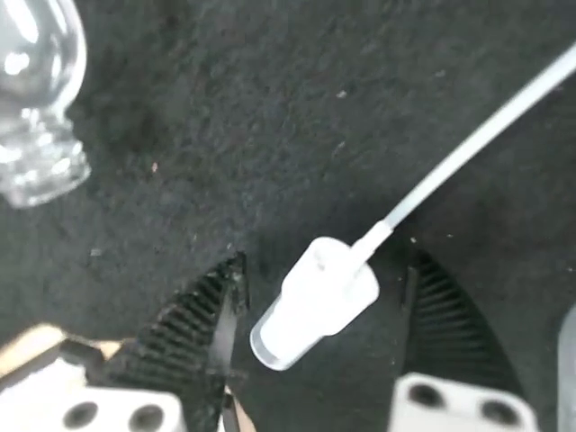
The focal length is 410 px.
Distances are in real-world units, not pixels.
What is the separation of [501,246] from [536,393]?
0.066 meters

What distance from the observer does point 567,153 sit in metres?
0.107

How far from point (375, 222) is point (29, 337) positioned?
0.130m

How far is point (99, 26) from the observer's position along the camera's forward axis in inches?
3.91

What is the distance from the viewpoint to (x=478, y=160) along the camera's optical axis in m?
0.109

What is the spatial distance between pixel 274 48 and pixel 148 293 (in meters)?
0.088

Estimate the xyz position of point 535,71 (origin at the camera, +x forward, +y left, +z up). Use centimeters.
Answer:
(9.8, -6.1, 3.3)

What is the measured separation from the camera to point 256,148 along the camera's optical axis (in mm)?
111

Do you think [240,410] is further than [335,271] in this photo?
Yes

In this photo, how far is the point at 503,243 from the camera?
120 mm

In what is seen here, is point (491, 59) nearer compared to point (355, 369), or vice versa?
point (491, 59)

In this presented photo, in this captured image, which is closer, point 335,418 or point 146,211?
point 146,211

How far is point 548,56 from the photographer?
9.7 cm

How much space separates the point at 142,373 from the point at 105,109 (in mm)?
67

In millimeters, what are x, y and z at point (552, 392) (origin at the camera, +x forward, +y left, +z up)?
(145, -96, -65)

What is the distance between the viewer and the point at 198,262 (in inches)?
5.09

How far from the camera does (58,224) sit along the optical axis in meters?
0.126
